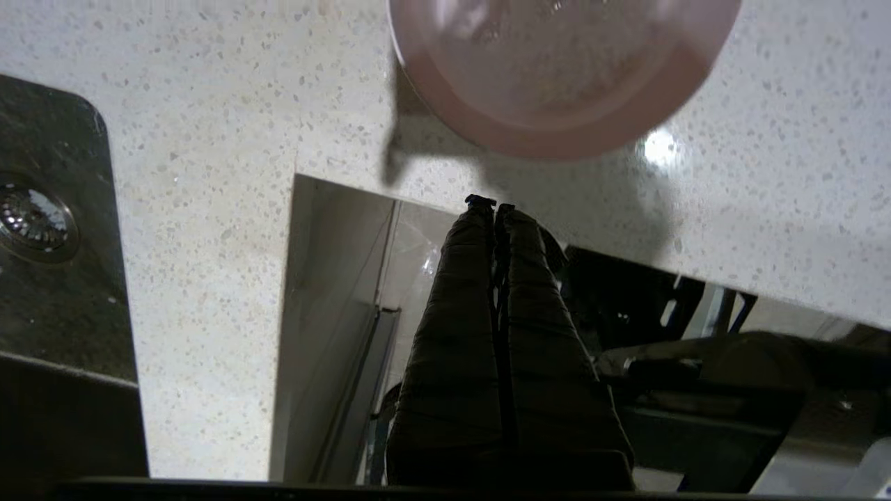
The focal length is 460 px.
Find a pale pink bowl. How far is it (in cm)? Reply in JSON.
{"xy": [556, 70], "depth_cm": 20.3}
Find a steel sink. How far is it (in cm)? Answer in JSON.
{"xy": [41, 222], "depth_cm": 52.0}
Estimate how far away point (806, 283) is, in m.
0.247
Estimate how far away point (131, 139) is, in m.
0.234
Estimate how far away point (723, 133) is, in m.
0.216
